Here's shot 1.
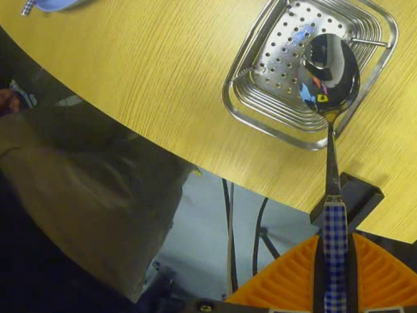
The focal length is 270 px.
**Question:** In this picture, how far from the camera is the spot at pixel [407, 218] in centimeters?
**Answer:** 26.6 cm.

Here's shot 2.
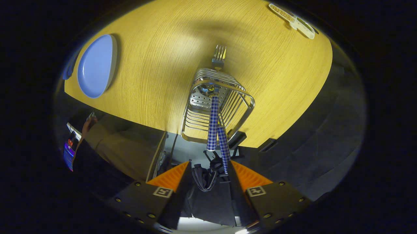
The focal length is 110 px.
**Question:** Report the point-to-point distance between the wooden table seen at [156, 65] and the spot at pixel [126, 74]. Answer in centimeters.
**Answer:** 8.9 cm.

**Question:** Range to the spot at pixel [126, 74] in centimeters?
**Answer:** 17.0 cm.

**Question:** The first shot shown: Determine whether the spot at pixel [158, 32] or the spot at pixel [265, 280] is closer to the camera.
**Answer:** The spot at pixel [265, 280].

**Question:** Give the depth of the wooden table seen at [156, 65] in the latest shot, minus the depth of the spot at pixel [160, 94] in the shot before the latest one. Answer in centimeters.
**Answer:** -10.4 cm.

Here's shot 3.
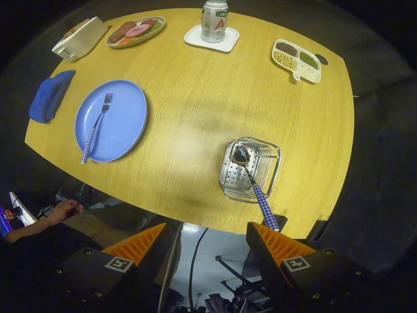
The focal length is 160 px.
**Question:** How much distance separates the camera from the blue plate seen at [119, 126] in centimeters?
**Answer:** 29.8 cm.

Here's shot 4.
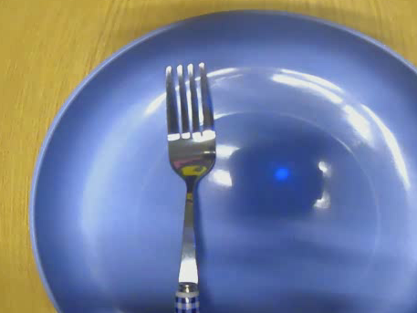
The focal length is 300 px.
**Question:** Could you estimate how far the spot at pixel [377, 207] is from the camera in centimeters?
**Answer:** 13.0 cm.

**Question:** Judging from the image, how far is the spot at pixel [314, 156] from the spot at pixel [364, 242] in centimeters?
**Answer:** 5.5 cm.

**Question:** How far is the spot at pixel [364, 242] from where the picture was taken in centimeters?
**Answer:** 12.8 cm.

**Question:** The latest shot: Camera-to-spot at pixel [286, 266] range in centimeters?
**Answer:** 13.1 cm.

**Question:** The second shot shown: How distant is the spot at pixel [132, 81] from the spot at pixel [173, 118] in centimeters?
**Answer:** 16.1 cm.

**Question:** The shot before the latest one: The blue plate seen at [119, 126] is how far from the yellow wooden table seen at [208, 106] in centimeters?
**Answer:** 19.6 cm.

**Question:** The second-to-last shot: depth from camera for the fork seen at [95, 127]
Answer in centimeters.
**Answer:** 28.6 cm.

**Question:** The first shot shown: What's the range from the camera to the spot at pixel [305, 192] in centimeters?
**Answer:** 28.4 cm.

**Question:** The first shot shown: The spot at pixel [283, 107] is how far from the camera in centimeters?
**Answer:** 24.1 cm.

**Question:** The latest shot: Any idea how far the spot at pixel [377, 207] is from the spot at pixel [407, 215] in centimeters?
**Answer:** 1.8 cm.

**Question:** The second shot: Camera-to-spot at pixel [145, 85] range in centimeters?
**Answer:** 20.5 cm.

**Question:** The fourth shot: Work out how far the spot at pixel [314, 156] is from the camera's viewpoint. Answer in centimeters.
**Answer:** 13.6 cm.

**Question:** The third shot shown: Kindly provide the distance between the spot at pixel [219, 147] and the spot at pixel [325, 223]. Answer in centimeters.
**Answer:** 37.9 cm.

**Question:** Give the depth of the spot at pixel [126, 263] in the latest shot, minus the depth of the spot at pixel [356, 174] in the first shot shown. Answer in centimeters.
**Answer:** -12.1 cm.

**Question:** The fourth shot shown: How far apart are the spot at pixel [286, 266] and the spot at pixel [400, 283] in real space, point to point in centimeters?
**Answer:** 6.2 cm.

